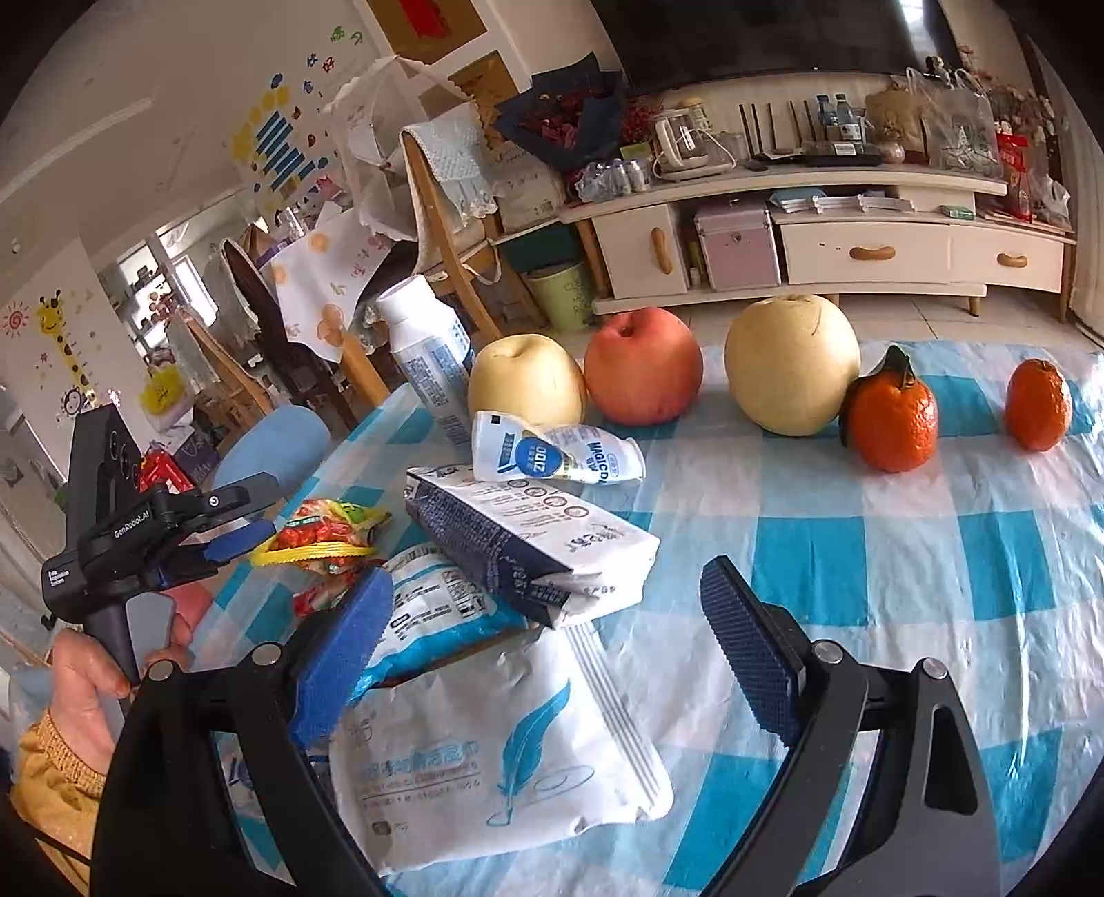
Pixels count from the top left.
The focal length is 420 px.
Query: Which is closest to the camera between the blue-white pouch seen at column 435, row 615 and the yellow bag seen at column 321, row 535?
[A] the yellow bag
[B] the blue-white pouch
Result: B
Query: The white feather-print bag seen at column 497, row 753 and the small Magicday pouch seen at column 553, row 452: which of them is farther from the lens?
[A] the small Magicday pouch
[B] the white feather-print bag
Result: A
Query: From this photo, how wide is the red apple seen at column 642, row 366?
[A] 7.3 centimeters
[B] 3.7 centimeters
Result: A
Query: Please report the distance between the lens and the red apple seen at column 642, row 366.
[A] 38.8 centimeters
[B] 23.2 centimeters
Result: B
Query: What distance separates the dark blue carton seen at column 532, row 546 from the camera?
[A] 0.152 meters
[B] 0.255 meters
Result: A
